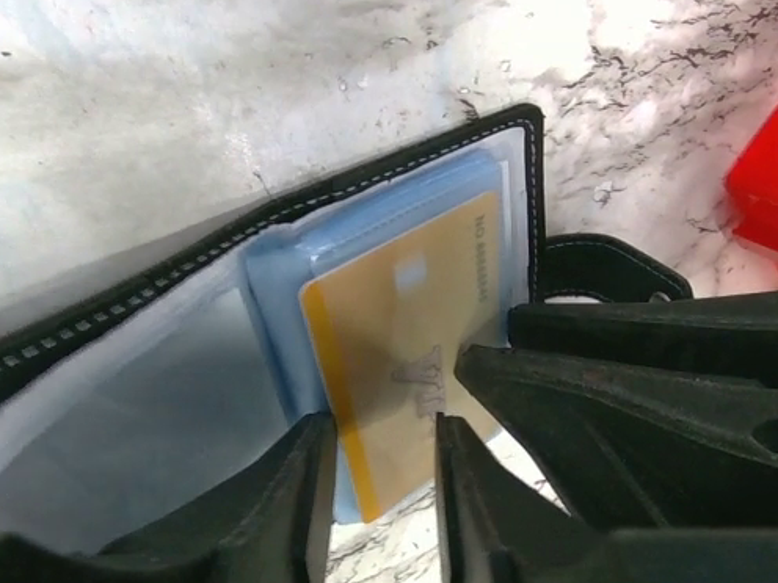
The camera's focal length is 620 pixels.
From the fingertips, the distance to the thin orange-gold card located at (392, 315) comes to 2.8 cm.
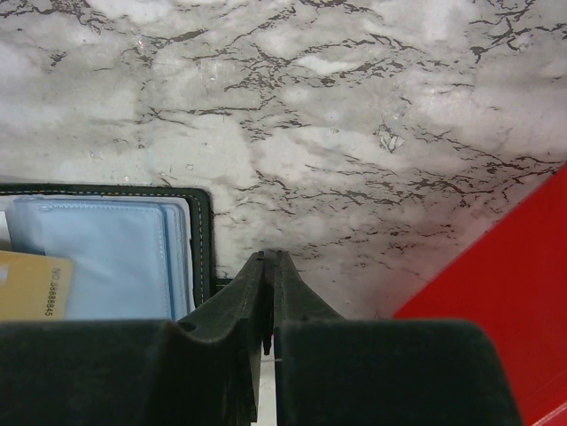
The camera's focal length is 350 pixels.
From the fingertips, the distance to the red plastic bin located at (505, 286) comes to 8.6 cm.
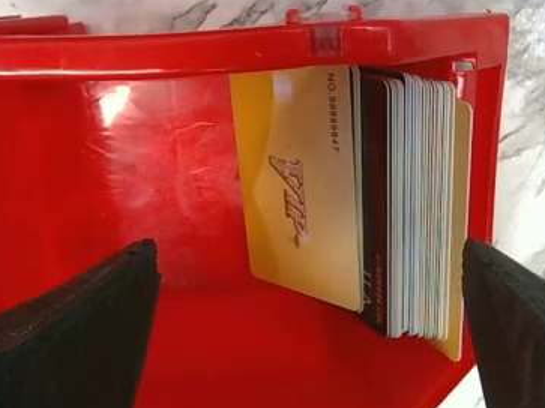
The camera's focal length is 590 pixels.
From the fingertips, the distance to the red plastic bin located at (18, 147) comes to 12.9 cm.
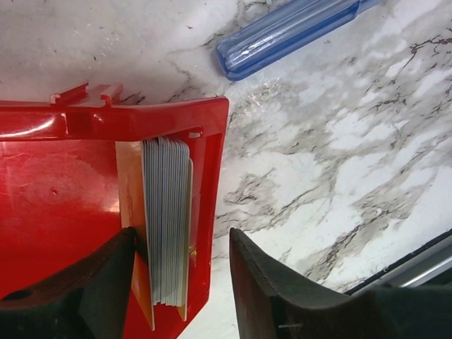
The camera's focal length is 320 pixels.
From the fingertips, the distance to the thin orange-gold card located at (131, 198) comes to 3.1 cm.
